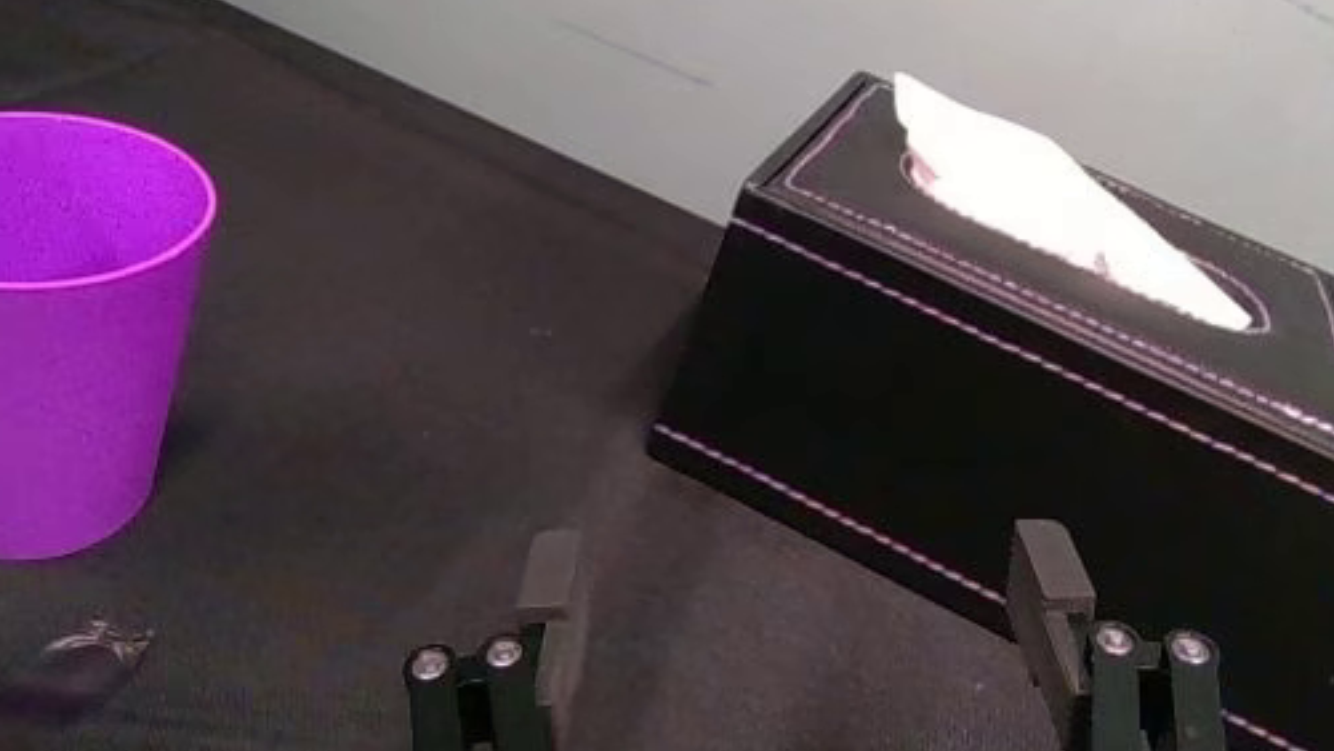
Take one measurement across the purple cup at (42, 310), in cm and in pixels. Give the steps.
Physical span ≈ 9.5 cm
Endpoints: (42, 113), (42, 557)
Span in pixels = 557 − 113 = 444 px
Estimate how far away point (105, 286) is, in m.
0.188
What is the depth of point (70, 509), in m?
0.219
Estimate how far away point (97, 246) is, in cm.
23.8
